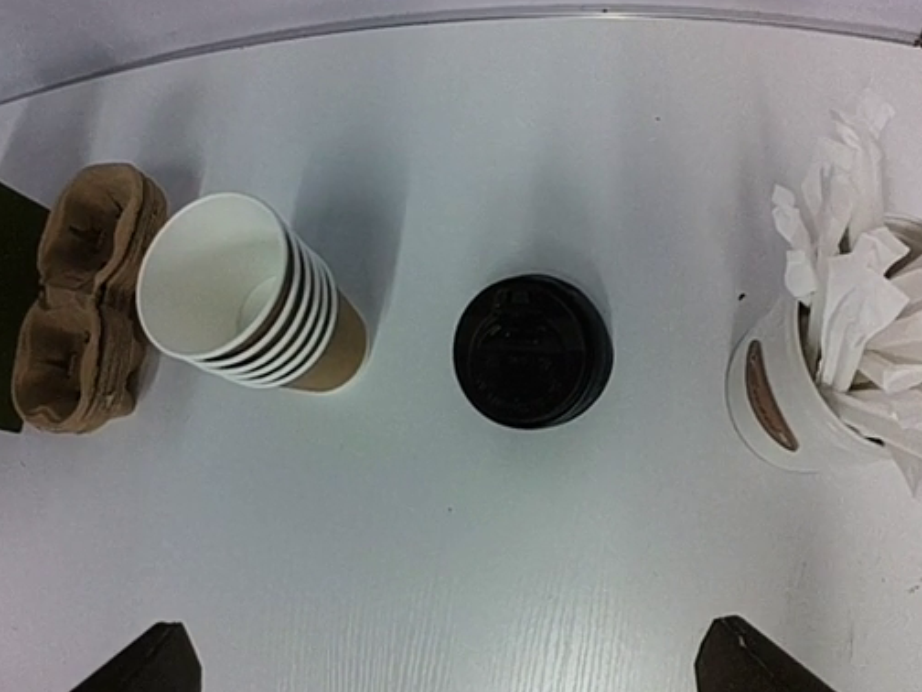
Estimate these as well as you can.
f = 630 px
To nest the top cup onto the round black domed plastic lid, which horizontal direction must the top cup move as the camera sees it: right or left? right
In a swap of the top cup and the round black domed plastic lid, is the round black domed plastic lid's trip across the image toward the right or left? left
